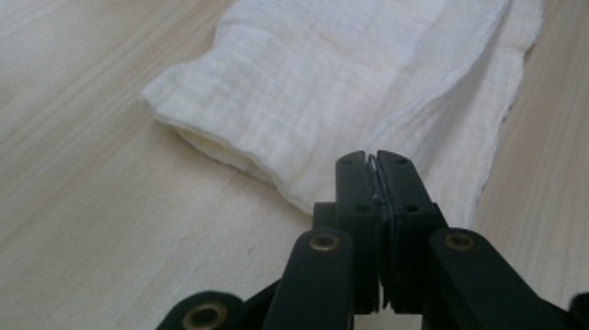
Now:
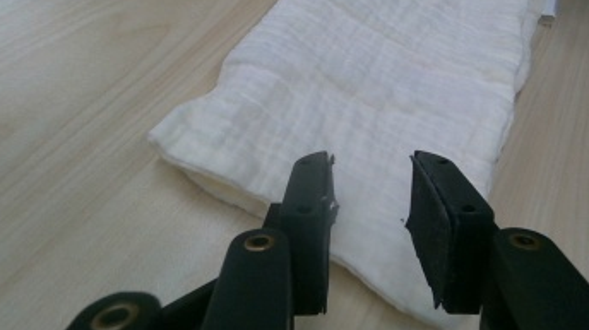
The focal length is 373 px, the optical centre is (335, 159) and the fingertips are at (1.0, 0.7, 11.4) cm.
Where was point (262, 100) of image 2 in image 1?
[254, 58]
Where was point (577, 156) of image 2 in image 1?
out of view
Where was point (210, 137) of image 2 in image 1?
[199, 95]
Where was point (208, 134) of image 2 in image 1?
[197, 92]
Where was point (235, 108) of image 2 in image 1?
[225, 66]
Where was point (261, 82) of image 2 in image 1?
[252, 41]
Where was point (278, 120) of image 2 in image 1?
[269, 79]
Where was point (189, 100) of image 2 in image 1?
[182, 61]
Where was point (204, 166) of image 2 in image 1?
[192, 123]
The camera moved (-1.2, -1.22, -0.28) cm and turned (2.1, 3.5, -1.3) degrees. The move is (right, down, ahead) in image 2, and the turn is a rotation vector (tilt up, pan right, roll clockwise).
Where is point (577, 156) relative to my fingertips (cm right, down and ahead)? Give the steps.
In image 1: out of view, so can't triangulate
Depth ≈ 21.1 cm
Right of the camera = (x - centre x) × depth / focal length = (577 - 335) × 21.1 / 373 = 13.7 cm
Down from the camera = (y - centre y) × depth / focal length = (156 - 159) × 21.1 / 373 = -0.2 cm
Offset = (right, down, depth) - fingertips = (13.7, -0.2, 21.1) - (1.0, 0.7, 11.4) = (12.7, -0.9, 9.7) cm
Is that point where the fingertips would close? no
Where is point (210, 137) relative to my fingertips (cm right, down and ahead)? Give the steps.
In image 1: (199, 95)
Lens distortion: small
Without the rotation = (199, 95) rotated by (-2.1, -3.5, 1.3) degrees = (175, 104)
Disparity in x = 175 - 210 = -35 px
Pixels from centre = 175 - 335 = -160 px
Depth = (focal length × move right - pixels from centre × move ahead) / disparity = (373 × (-1.2) - (-160) × (-0.28)) / (-35) = (-447.6 - 44.8) / (-35) = -492.4 / (-35) = 14.1 cm
Right of the camera = (x - centre x) × depth / focal length = (210 - 335) × 14.1 / 373 = -4.7 cm
Down from the camera = (y - centre y) × depth / focal length = (137 - 159) × 14.1 / 373 = -0.8 cm
Offset = (right, down, depth) - fingertips = (-4.7, -0.8, 14.1) - (1.0, 0.7, 11.4) = (-5.7, -1.5, 2.7) cm
Is that point where the fingertips would close? no
